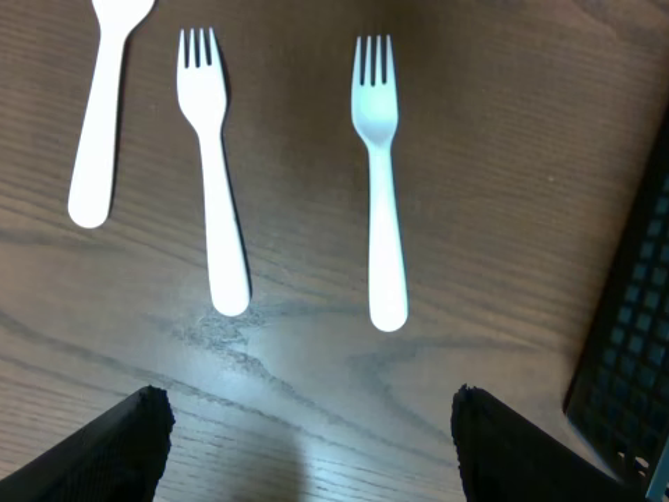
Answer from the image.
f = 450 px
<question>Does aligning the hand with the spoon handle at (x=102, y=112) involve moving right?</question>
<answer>Nope</answer>
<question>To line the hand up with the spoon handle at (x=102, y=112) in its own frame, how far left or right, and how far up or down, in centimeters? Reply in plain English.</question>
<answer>In the gripper's frame, pointing the fingers straight at the spoon handle at (x=102, y=112) calls for a shift of 11.2 centimeters to the left and 3.2 centimeters up.</answer>
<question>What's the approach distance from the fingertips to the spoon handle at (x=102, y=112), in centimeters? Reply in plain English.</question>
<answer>Ignoring sideways offset, the spoon handle at (x=102, y=112) is ahead of the fingertips along the gripper's axis by 18.4 centimeters.</answer>
